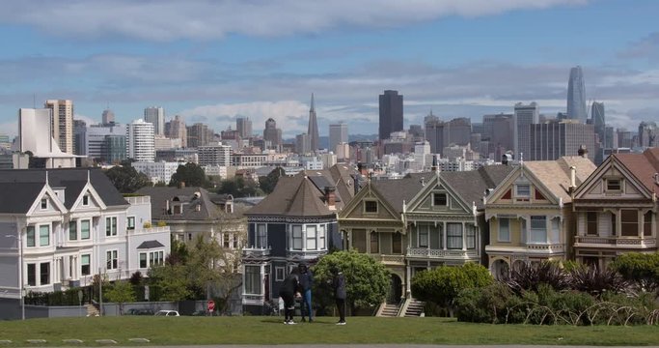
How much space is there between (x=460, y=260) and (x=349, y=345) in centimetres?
3086

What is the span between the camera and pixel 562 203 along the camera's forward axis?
5844 centimetres

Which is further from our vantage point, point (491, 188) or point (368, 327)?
point (491, 188)

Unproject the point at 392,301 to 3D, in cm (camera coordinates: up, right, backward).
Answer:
(-615, 304, -6419)

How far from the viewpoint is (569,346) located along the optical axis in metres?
30.8

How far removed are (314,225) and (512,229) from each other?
1228 centimetres

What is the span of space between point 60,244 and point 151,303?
665cm

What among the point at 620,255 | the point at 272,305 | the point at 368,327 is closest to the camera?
the point at 368,327

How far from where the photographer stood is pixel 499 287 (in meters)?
38.4

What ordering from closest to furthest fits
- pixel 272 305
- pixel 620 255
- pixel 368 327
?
pixel 368 327 → pixel 620 255 → pixel 272 305

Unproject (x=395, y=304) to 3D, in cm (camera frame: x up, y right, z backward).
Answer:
(-627, 317, -6397)

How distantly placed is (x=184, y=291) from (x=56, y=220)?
807 cm

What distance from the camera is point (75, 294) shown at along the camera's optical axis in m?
70.0

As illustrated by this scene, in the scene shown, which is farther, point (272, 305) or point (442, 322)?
point (272, 305)

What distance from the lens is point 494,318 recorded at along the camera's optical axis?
3759 centimetres

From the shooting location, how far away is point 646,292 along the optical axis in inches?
1724

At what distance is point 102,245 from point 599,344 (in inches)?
1986

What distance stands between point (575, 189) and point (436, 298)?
7.91 metres

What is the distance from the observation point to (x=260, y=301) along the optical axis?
69625 millimetres

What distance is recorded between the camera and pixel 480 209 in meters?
61.7

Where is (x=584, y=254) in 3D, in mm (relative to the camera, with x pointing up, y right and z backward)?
(-3555, 11241, -58469)

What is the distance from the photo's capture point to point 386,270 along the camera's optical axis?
6288 cm

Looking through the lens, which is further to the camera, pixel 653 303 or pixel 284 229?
pixel 284 229
